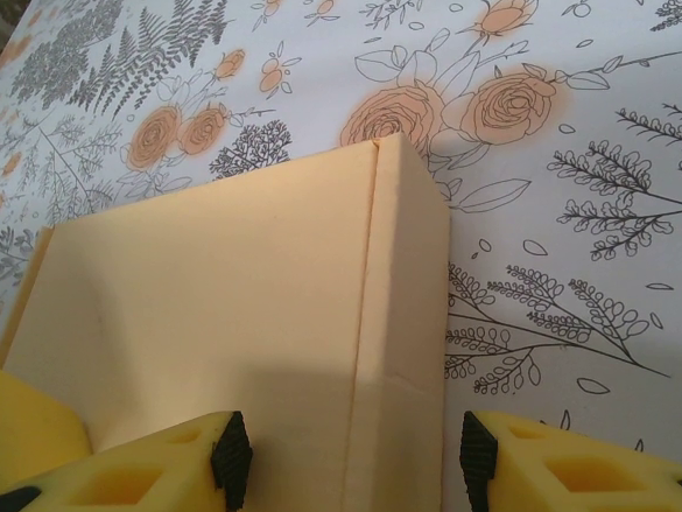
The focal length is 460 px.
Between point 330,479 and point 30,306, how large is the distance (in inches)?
5.21

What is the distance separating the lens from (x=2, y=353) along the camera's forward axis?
0.516ft

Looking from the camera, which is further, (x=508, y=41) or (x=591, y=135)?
(x=508, y=41)

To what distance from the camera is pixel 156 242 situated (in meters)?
0.133

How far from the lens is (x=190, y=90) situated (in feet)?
0.809

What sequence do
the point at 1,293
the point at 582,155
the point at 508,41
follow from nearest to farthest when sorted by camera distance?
the point at 582,155, the point at 508,41, the point at 1,293

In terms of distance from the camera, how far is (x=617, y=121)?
120mm

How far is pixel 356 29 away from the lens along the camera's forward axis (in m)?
0.193

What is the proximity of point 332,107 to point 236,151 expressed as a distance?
0.165 feet

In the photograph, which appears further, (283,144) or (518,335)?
(283,144)

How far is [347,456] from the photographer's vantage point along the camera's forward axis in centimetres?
8.3

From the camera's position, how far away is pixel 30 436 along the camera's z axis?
0.332ft

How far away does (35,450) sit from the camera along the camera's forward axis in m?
0.100

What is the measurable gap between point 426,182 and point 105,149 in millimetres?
229

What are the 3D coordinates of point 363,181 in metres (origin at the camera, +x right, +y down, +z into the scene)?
(0.005, -0.017, 0.103)

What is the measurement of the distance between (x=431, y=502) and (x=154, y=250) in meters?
0.099

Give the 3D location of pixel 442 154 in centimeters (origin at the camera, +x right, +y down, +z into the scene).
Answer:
(3.3, -3.3, 14.6)

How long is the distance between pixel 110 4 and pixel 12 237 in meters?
0.206

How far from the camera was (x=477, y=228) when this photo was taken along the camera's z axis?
5.12 inches

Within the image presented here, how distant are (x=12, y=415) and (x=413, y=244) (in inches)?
3.80

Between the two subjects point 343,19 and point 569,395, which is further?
point 343,19

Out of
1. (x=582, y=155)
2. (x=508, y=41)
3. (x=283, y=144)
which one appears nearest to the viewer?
(x=582, y=155)

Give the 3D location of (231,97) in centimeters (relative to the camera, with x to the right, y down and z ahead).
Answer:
(-5.3, -7.7, 22.3)
